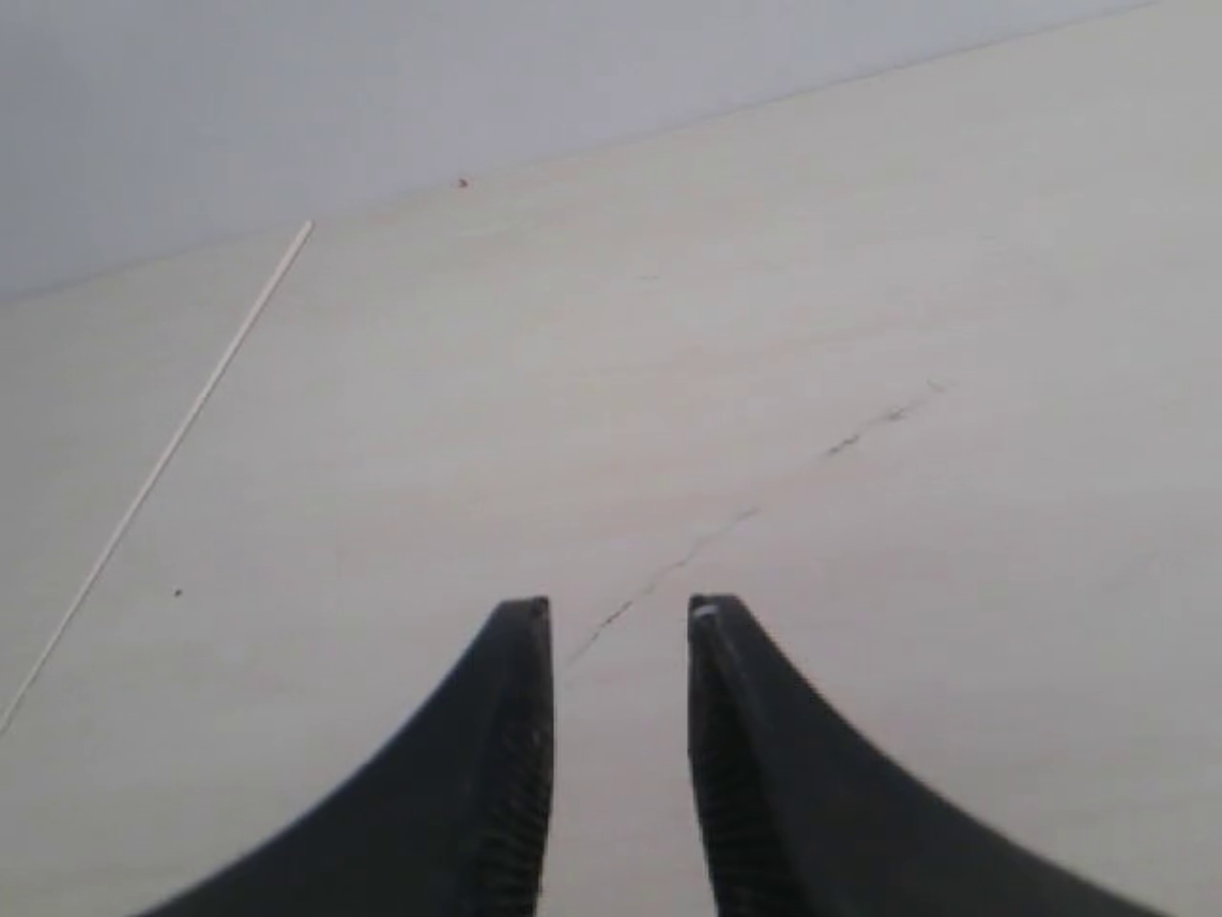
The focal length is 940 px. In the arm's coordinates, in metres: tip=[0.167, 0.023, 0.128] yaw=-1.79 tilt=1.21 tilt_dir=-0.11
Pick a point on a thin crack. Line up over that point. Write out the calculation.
Thin crack: at (764, 509)
Going straight down, the gripper lands: below the image
Error right in the image ≈ 0.012 m
Error up in the image ≈ 0.172 m
Image right, in the arm's axes = (cos(yaw), sin(yaw)) = (cos(-1.79), sin(-1.79)) = (-0.217, -0.976)
Image up, in the arm's axes = (-sin(yaw), cos(yaw)) = (0.976, -0.217)
Move = error right × image right + error up × image up = 0.012 × (-0.217, -0.976) + 0.172 × (0.976, -0.217) = (0.165, -0.049) m
Target = tip + move = (0.167, 0.023) + (0.165, -0.049) = (0.332, -0.026) m
Length of the move = √(0.165² + (-0.049)²) = 0.172 m
Lined up to begin with (within 0.02 m)? 0.172 ≥ 0.02, so no
